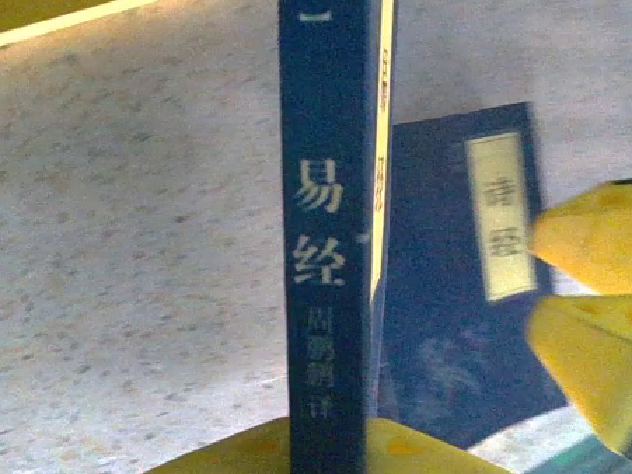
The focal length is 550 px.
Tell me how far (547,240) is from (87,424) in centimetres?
19.0

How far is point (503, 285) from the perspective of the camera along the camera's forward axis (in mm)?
307

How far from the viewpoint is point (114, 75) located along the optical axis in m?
0.218

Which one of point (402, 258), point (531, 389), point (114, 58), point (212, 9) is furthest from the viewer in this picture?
point (531, 389)

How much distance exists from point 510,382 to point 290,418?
0.920ft

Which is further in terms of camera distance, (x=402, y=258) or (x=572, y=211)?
(x=402, y=258)

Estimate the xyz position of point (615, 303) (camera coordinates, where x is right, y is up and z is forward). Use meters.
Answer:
(0.080, -0.018, 0.143)

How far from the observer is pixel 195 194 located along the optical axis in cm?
23.5

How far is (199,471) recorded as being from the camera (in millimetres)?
70

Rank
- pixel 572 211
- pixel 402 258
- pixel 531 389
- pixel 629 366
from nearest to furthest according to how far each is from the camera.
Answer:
pixel 629 366 → pixel 572 211 → pixel 402 258 → pixel 531 389

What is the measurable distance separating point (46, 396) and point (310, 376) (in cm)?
17.9

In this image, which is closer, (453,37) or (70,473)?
(70,473)

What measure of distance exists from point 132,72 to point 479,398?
0.798 feet

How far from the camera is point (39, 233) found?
20.4cm

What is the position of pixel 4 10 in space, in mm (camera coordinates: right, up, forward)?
(-107, 78, 189)

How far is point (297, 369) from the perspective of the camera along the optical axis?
0.202 feet

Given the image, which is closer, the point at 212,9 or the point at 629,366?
the point at 629,366

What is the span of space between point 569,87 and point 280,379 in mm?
284

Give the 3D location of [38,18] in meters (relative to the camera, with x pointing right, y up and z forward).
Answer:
(-0.099, 0.077, 0.195)

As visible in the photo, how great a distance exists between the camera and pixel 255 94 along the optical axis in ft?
0.823

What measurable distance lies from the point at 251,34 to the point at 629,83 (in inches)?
12.61

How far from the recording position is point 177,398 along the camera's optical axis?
230 mm

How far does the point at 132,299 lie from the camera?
22.1 centimetres
